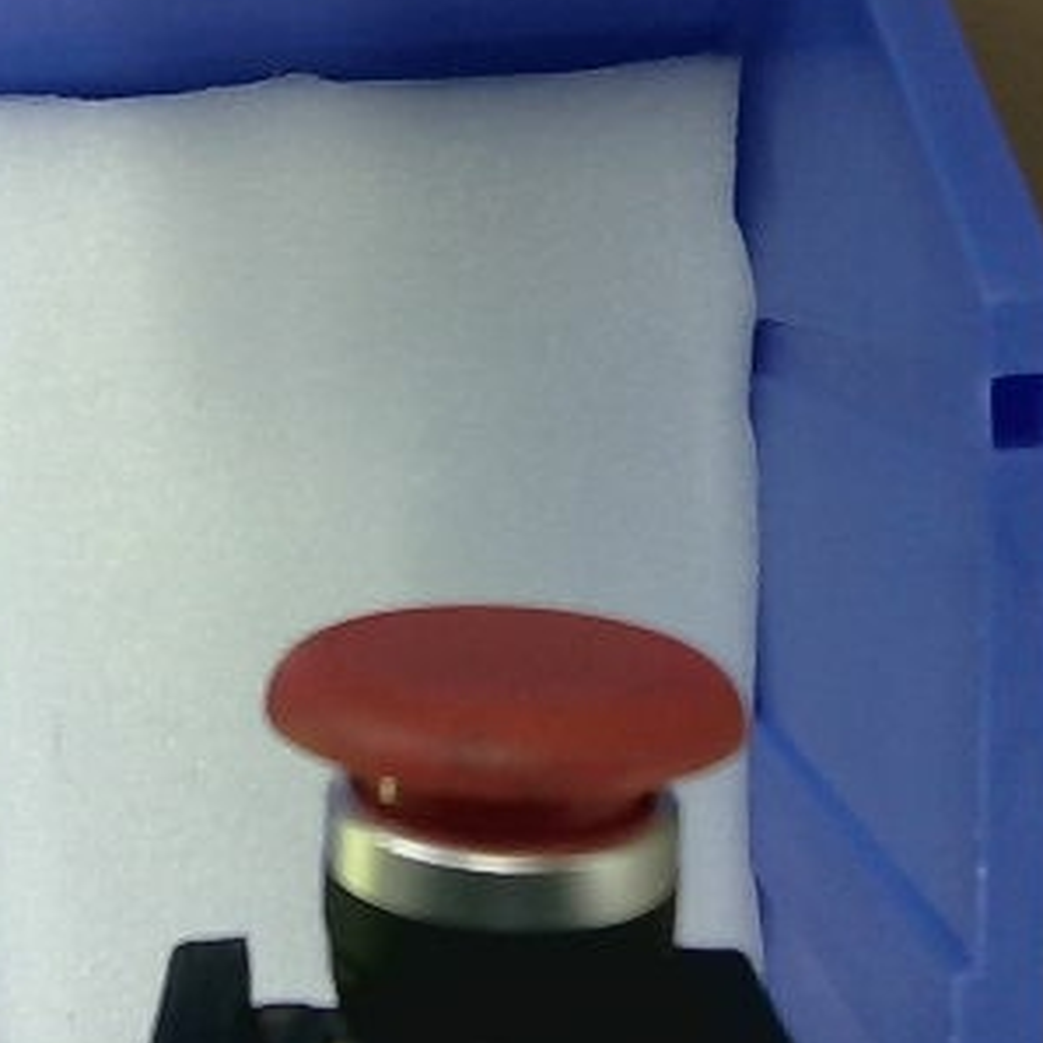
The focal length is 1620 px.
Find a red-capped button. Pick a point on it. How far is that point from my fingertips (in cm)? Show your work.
Where the fingertips would meet: pixel (481, 1036), depth ≈ 16.0 cm
Red-capped button: pixel (491, 726), depth ≈ 14.4 cm
Ahead = object depth − fingertip depth = 14.4 − 16.0 = -1.6 cm
Right of the fingertips ≈ 0.0 cm
Down from the fingertips ≈ -3.3 cm
Straight-line distance = √(ahead² + right² + down²) = √((-1.6)² + 0.0² + (-3.3)²) = 3.7 cm
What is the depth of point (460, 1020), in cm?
13.8
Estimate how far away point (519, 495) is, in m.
0.323
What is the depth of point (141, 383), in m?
0.323
